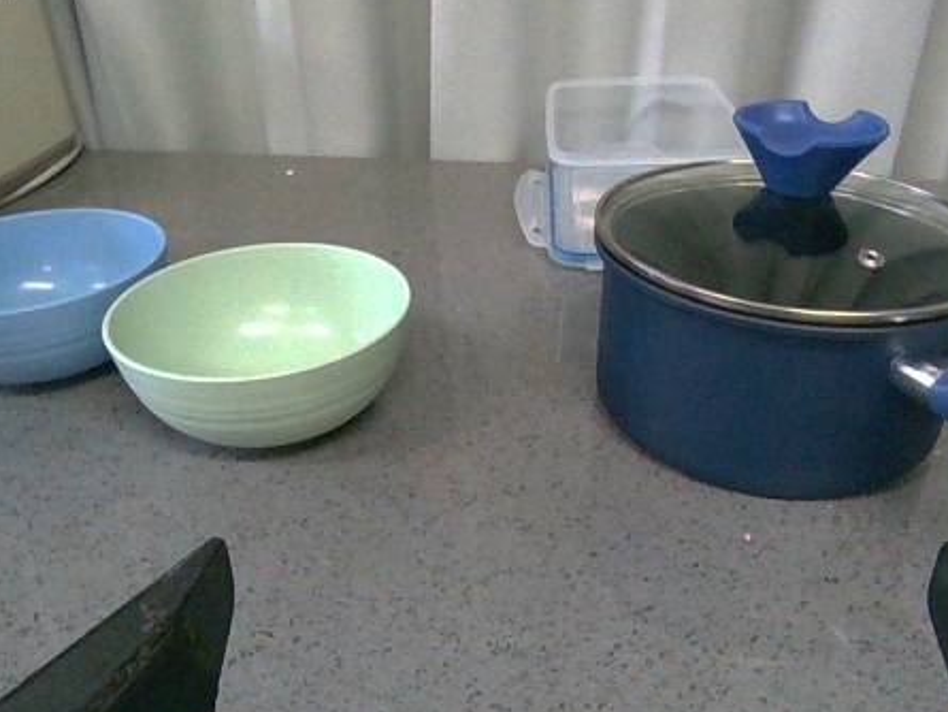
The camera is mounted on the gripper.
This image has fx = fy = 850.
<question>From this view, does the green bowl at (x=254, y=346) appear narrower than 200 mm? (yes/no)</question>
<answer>yes</answer>
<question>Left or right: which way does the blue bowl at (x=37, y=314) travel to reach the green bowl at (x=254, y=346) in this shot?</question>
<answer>right</answer>
